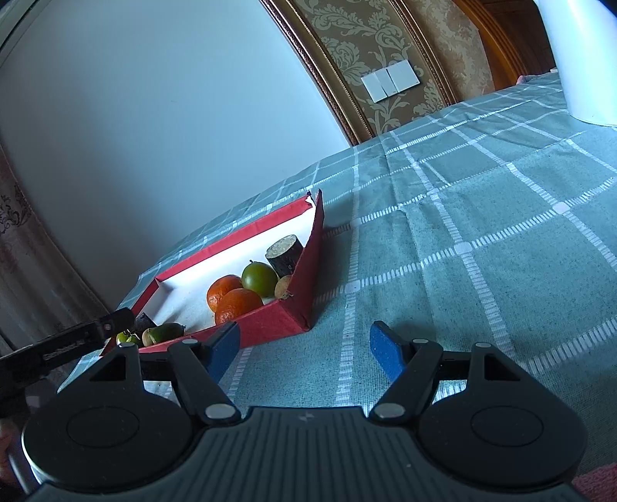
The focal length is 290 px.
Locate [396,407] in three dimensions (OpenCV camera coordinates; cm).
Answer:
(2.1, 3.4, 5.8)

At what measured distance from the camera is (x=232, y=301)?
0.223 m

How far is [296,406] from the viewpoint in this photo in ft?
0.500

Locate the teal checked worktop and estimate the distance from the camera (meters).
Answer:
(462, 247), 0.184 meters

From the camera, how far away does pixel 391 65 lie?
0.697m

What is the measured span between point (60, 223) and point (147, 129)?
588 mm

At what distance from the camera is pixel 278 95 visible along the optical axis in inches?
31.02

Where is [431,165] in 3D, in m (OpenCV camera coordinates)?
(0.156, -0.115, 0.321)

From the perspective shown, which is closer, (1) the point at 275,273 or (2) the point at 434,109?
(1) the point at 275,273

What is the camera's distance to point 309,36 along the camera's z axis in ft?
2.115

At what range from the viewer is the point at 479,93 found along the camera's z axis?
0.773 metres

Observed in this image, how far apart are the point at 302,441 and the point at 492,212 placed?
0.721ft

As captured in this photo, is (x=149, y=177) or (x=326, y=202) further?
(x=149, y=177)

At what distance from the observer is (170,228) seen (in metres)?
0.958

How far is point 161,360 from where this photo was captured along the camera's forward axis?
0.079 m

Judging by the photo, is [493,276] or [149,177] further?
[149,177]

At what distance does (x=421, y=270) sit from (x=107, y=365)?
0.618ft

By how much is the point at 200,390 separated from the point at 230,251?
1.138 ft
